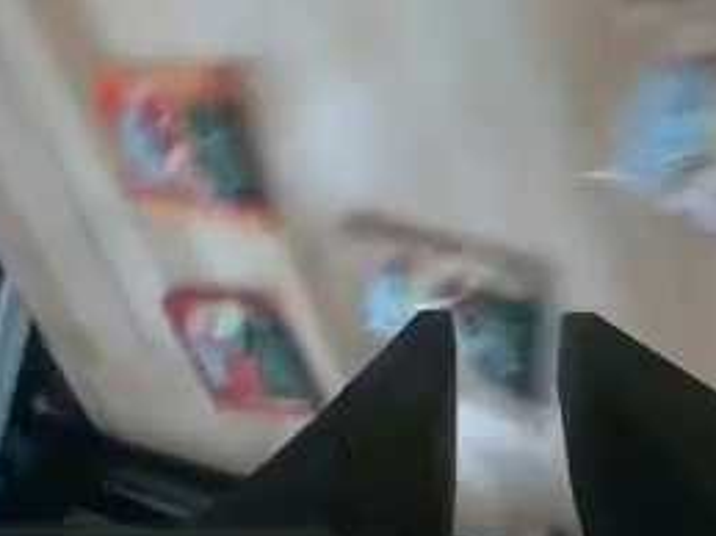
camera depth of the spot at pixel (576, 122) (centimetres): 23.5
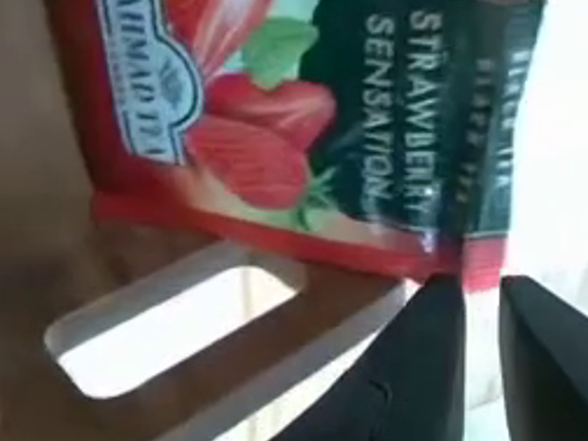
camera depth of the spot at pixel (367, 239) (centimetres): 12.8
